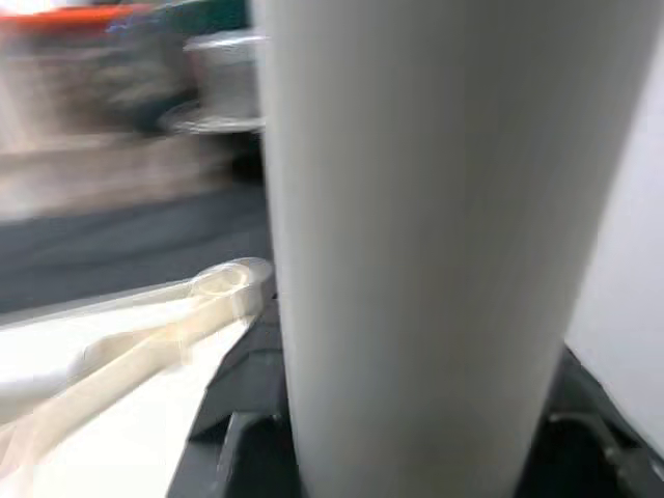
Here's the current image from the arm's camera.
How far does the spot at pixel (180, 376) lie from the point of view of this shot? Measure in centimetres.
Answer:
29.5 cm
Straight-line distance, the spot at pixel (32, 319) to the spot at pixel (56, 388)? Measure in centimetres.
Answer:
11.3 cm
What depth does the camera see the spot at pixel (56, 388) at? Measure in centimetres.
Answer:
27.3 cm
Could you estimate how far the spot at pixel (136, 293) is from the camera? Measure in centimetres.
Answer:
38.8 cm
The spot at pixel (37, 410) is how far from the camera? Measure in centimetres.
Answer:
26.5 cm
